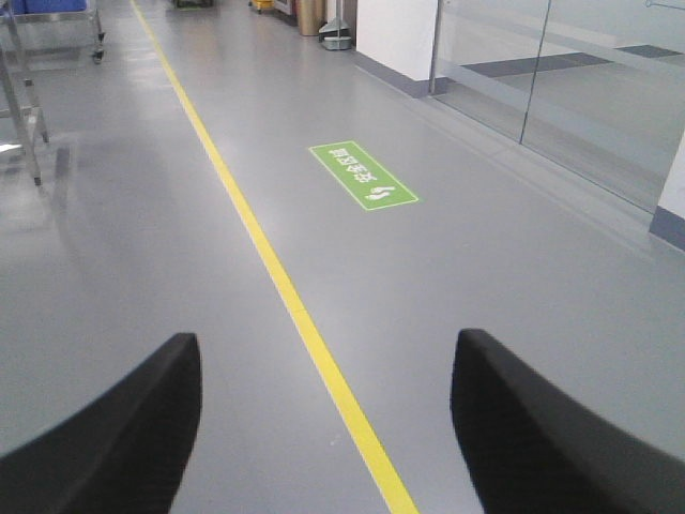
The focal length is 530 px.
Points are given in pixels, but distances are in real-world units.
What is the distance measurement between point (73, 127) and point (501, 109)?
243.9 cm

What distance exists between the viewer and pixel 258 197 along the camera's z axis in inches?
91.15

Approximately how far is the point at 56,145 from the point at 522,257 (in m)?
2.41

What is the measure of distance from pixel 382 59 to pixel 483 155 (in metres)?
1.50

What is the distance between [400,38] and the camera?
363.5cm

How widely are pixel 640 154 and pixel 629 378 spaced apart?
1.19m

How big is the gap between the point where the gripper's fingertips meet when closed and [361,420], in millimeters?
1132

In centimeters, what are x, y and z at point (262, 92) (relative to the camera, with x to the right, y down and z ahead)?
(-46.3, -96.9, 366.0)

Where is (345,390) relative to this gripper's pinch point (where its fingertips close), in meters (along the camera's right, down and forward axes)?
(0.040, 0.385, 1.266)

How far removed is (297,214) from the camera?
2192 millimetres

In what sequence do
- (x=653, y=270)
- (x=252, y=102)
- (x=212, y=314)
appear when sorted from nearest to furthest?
(x=212, y=314) → (x=653, y=270) → (x=252, y=102)

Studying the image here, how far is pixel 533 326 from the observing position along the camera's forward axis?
63.26 inches

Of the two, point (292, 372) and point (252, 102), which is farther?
point (252, 102)

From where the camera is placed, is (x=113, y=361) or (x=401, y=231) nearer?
(x=113, y=361)

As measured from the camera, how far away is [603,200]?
233.8 centimetres

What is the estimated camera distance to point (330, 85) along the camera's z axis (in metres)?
3.83

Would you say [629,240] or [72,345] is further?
[629,240]

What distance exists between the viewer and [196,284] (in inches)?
69.88

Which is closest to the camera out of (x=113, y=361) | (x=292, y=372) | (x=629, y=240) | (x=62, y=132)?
(x=113, y=361)

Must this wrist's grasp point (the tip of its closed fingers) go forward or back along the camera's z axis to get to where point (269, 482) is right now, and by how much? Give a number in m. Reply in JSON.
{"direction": "forward", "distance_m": 0.932}

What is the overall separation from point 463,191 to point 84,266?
1.59m

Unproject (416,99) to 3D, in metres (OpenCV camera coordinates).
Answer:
(0.589, -0.902, 3.568)

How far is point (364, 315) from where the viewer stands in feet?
5.38

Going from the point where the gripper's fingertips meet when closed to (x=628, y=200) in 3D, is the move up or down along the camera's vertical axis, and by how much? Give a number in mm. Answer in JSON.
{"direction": "up", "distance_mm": 169}

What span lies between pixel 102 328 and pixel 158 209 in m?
0.88

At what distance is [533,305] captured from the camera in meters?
1.69

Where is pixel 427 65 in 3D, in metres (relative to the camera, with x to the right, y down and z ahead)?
(0.645, -1.099, 3.489)
